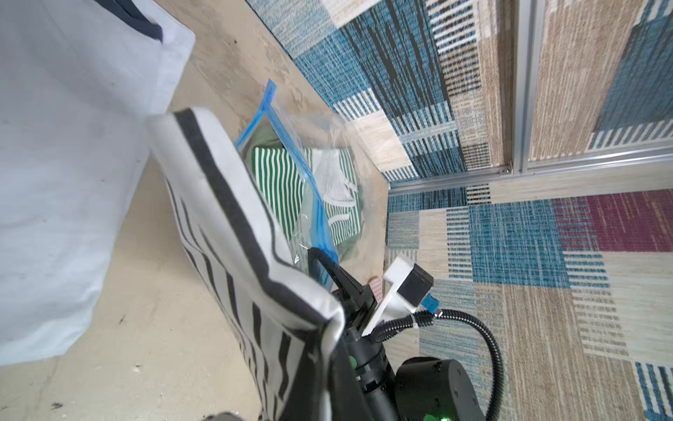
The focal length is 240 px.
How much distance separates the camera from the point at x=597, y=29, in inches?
14.1 inches
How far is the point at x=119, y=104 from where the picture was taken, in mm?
240 millimetres
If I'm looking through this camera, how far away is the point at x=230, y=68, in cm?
36.3 centimetres
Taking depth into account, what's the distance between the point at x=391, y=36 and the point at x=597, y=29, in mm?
307 millimetres
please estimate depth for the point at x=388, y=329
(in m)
0.256 metres
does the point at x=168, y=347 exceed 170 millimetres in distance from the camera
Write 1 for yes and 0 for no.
1
